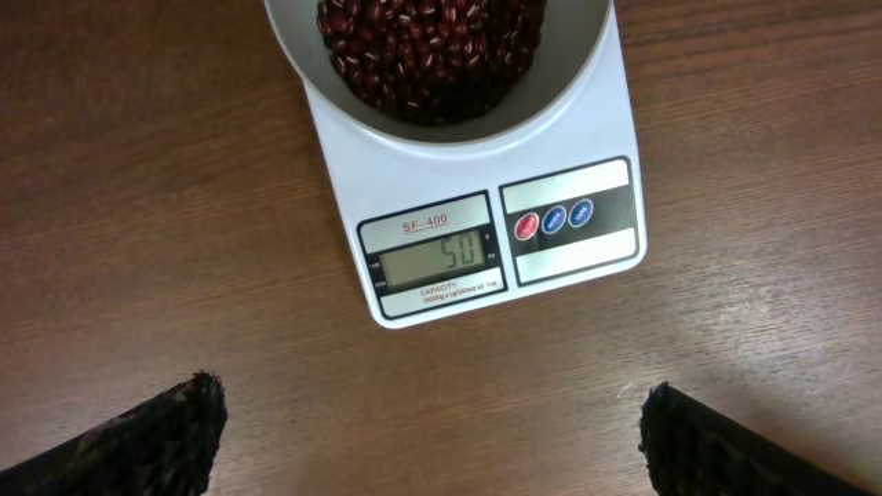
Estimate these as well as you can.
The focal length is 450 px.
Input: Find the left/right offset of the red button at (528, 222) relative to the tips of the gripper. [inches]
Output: Right by 1.8 inches.
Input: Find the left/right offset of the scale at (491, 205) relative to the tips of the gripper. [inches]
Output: Right by 1.0 inches.
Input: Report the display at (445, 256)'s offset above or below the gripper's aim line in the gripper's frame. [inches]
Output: Down by 1.3 inches.
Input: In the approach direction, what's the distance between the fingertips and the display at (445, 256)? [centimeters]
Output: ~13.5 centimeters.
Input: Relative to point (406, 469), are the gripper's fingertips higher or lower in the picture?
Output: Higher.
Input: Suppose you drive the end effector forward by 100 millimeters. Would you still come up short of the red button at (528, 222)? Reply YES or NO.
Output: YES.
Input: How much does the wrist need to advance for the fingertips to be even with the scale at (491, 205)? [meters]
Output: ~0.142 meters.
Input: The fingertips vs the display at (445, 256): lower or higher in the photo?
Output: Lower.
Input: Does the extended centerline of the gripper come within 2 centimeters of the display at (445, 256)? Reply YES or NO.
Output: NO.
